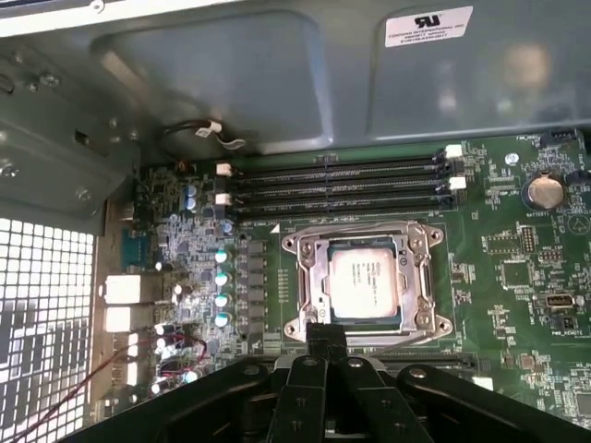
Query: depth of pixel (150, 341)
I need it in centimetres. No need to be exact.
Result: 24 cm
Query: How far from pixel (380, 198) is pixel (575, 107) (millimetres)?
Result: 119 mm
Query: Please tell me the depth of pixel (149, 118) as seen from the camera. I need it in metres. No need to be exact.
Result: 0.20 m
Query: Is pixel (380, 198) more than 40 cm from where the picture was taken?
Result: no
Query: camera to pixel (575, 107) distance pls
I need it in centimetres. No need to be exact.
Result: 20 cm
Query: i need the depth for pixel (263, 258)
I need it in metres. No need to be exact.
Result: 0.24 m
